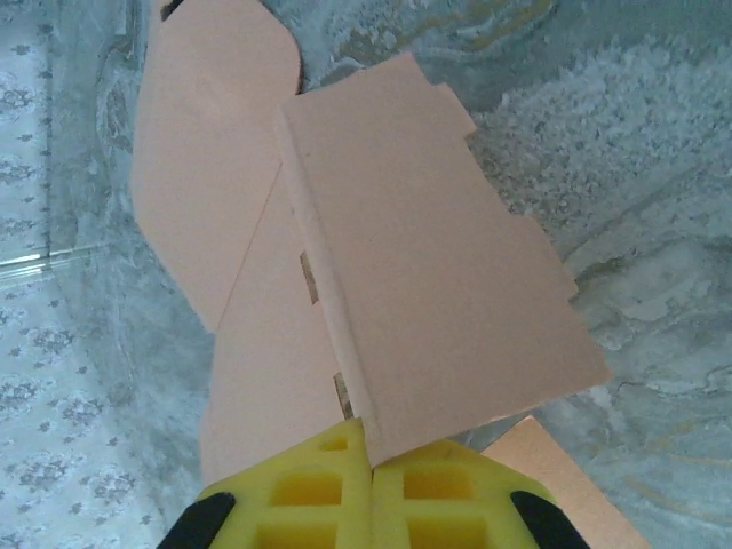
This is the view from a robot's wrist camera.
Is the spot at (x=667, y=245) further away from the camera than the spot at (x=112, y=25)? Reply YES or NO. NO
Estimate the camera's range to the spot at (x=133, y=278). Reply in plain English. The estimated depth of the spot at (x=133, y=278) from the camera is 15.9 inches.
How far from the camera would you say the spot at (x=524, y=69) is? Reply in plain English. In this image, the depth of the spot at (x=524, y=69) is roughly 4.8 inches.
